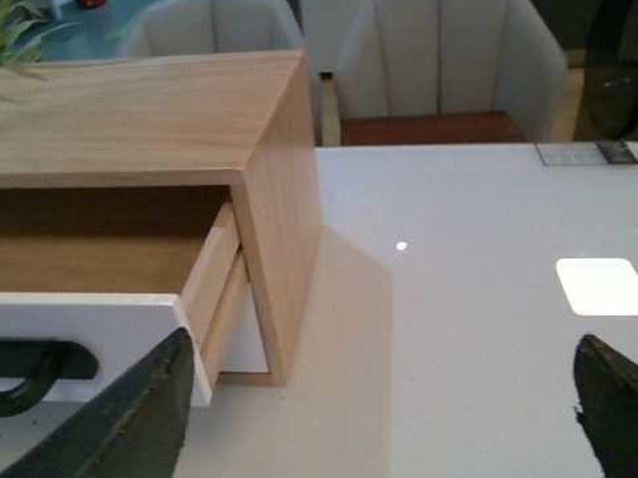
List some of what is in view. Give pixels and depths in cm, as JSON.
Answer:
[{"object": "drawer", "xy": [61, 318], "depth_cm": 27.2}]

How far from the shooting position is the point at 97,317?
0.878 feet

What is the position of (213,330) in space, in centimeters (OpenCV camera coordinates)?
(-6.2, 5.4, 31.8)

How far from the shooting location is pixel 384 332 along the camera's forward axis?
51.8 cm

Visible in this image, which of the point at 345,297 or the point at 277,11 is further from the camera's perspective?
the point at 277,11

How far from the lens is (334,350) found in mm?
501

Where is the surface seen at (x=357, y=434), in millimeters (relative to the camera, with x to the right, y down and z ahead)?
(31, 158, 428)

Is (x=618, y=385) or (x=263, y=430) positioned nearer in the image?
(x=618, y=385)

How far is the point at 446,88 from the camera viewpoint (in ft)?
3.784

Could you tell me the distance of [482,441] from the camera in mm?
415

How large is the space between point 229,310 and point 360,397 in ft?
0.551

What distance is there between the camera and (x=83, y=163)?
0.367 meters

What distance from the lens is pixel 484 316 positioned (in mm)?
528

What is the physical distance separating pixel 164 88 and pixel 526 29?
85.9 cm

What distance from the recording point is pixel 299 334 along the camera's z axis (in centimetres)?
52.1

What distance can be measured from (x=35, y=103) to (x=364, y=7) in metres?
0.814

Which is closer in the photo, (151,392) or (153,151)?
(151,392)

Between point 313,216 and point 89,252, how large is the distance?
249 millimetres
